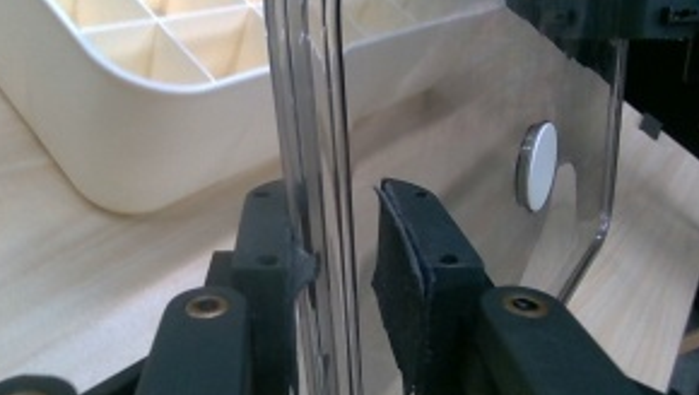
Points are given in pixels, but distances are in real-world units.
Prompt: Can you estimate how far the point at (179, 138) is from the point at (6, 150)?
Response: They're about 0.084 m apart.

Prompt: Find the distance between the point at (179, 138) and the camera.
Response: Around 0.176 m.

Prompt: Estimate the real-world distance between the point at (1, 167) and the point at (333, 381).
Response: 0.174 m or so.

